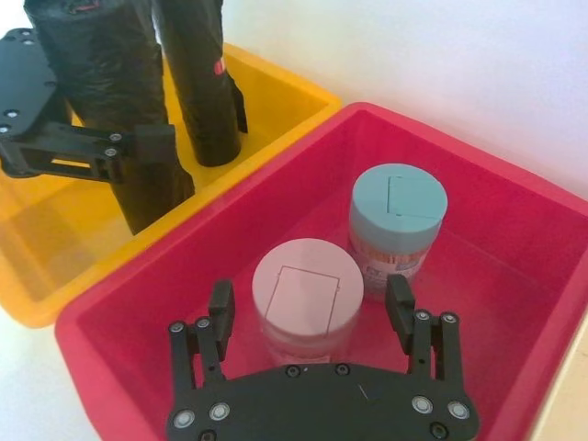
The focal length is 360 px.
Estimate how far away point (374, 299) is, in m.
0.237
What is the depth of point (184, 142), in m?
0.346
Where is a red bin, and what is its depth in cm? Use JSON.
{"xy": [515, 238], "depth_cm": 23.0}
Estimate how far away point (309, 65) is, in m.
0.331
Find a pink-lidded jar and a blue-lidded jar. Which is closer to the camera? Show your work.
Pink-lidded jar: pixel (304, 288), depth ≈ 15.7 cm
Blue-lidded jar: pixel (397, 215), depth ≈ 18.2 cm
Compare the depths: 15.7 < 18.2
Closer to the camera: pink-lidded jar
